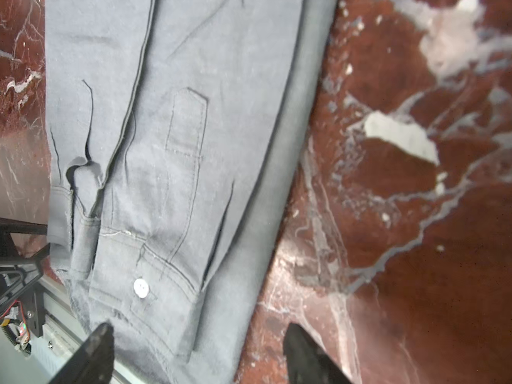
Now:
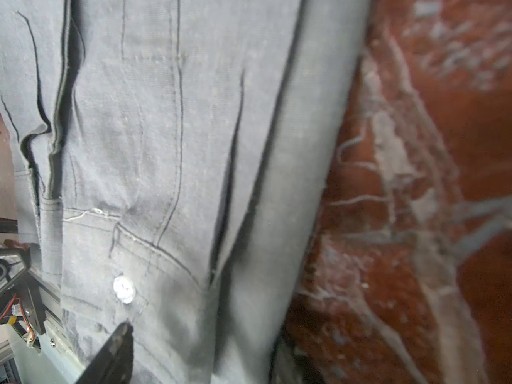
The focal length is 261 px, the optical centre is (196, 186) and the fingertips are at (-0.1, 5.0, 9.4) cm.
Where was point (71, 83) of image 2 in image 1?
[124, 147]
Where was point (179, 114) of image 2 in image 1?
[194, 186]
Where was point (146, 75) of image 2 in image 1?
[179, 161]
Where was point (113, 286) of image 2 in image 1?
[133, 285]
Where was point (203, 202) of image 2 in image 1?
[202, 241]
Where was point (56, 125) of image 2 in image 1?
[107, 171]
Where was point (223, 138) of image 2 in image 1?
[219, 210]
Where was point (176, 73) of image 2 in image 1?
[197, 165]
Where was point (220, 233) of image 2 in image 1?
[210, 261]
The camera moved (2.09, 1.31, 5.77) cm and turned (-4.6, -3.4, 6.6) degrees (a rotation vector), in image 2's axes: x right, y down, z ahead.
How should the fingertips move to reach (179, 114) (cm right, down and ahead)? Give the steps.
In image 1: (194, 186)
Lens distortion: small, but non-square pixels can throw off triangulation
Depth ~ 8.7 cm
Right of the camera ~ -0.6 cm
Down from the camera ~ -2.2 cm
Offset = (right, down, depth) - fingertips = (-0.6, -2.2, 8.7) - (-0.1, 5.0, 9.4) = (-0.5, -7.2, -0.7) cm
Between the fingers? no
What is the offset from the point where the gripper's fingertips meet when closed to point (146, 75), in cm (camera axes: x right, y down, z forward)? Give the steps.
In image 1: (179, 161)
Lens distortion: small
With the camera's turn undone = (179, 161) rotated by (4.6, 3.4, -6.6) degrees = (190, 141)
Shift in y = 141 - 75 = 66 px
Pixels from centre = 141 - 186 = -45 px
Depth = (focal length * move down - pixels from centre * move ahead) / shift = (261 * 1.31 - (-45) * 5.77) / 66 = (341.91 - (-259.65)) / 66 = 601.56 / 66 = 9.1 cm
Right of the camera ~ -1.7 cm
Down from the camera ~ -3.6 cm
Offset = (right, down, depth) - fingertips = (-1.7, -3.6, 9.1) - (-0.1, 5.0, 9.4) = (-1.6, -8.6, -0.3) cm
Between the fingers? no
